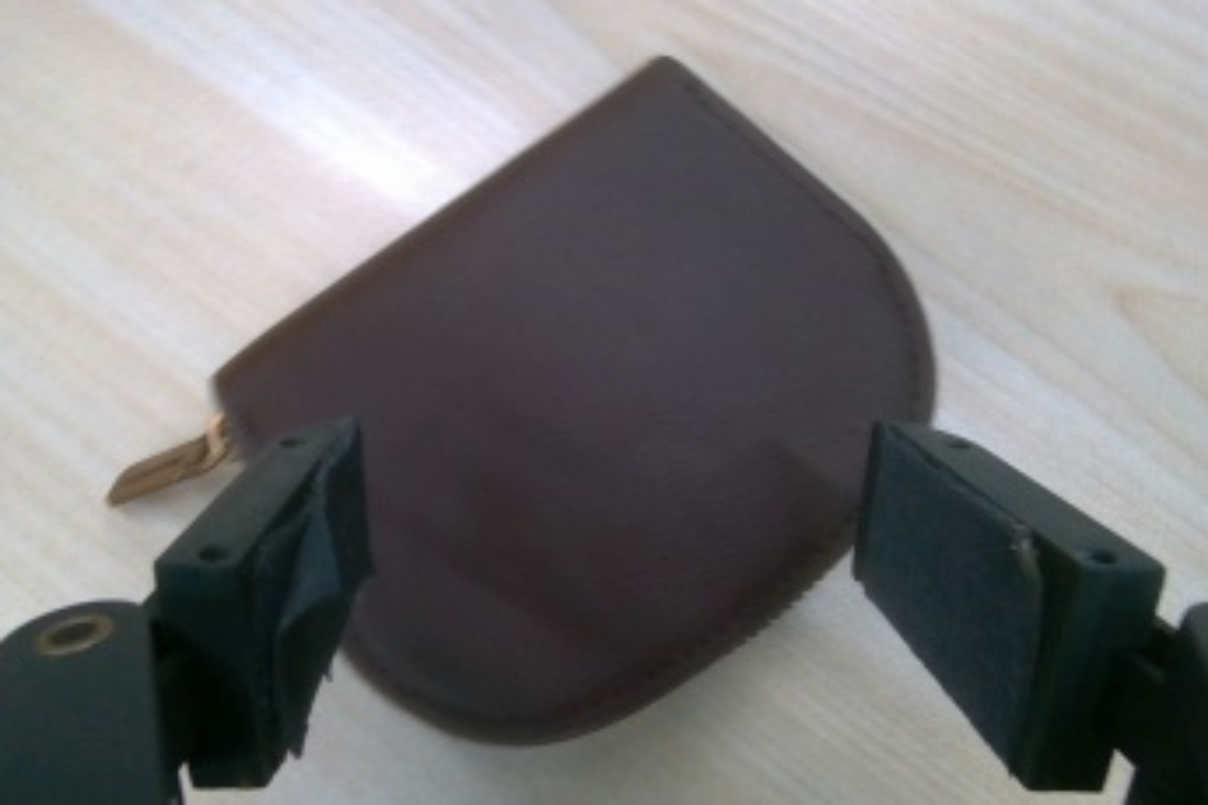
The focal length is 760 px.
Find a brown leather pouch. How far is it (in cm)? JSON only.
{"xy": [607, 397], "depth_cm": 12.8}
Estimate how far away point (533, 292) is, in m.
0.142
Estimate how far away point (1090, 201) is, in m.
0.142
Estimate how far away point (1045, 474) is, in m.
0.135
